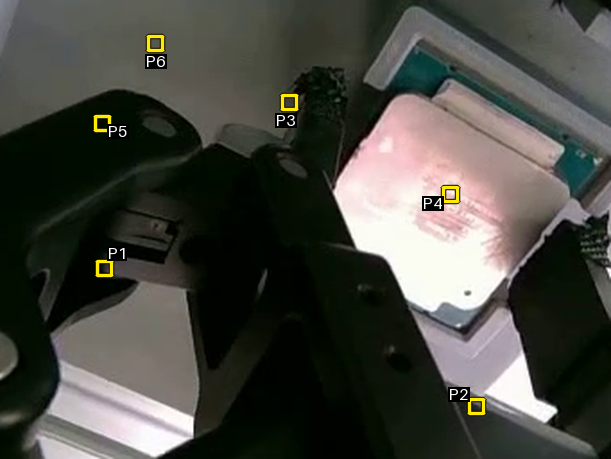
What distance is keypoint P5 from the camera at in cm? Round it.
Looks like 10 cm.
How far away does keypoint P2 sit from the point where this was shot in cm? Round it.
Close to 8 cm.
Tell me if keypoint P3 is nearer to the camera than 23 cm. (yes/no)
yes
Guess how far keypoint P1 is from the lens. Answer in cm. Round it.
Roughly 10 cm from the viewpoint.
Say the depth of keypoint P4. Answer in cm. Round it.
14 cm from the camera.
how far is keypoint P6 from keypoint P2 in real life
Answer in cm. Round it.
approx 10 cm
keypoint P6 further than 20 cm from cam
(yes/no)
no
